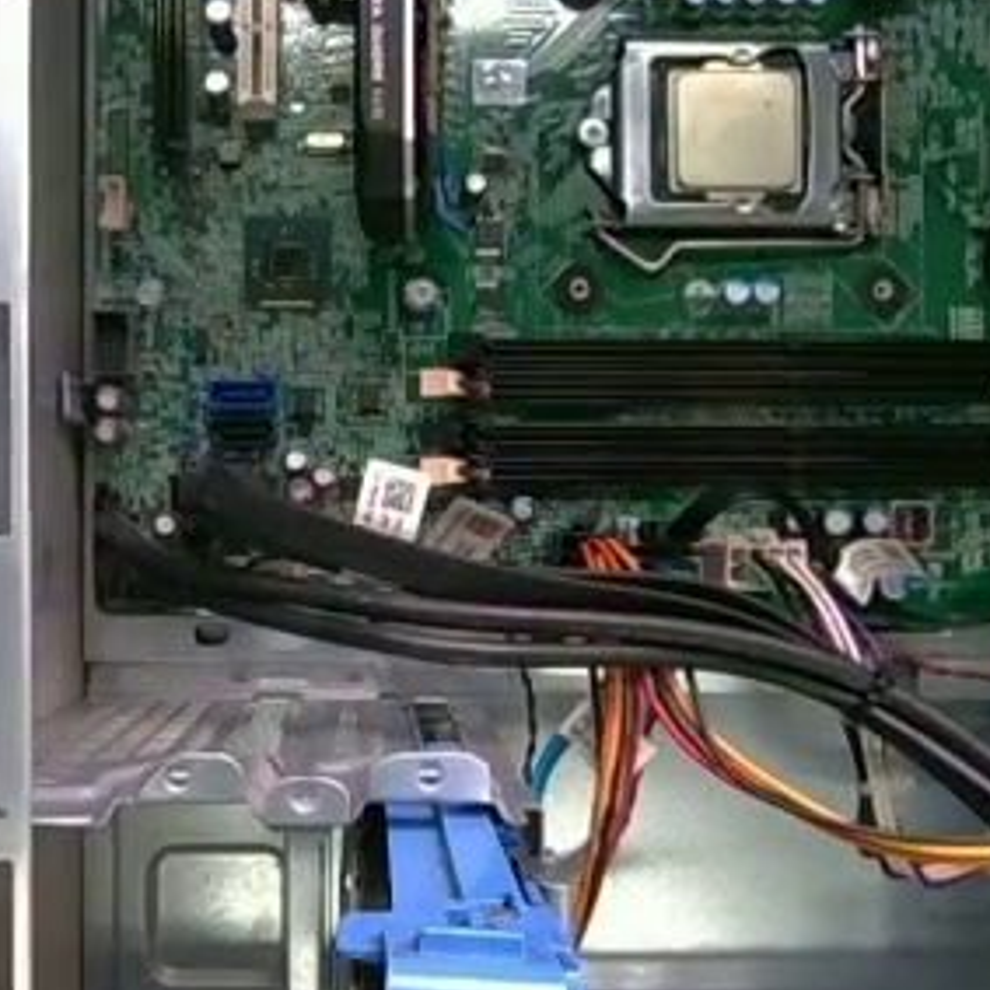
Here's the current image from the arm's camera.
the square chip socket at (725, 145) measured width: 5.0 centimeters
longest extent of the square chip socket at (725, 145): 7.2 centimeters
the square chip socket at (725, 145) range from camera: 33.8 centimeters
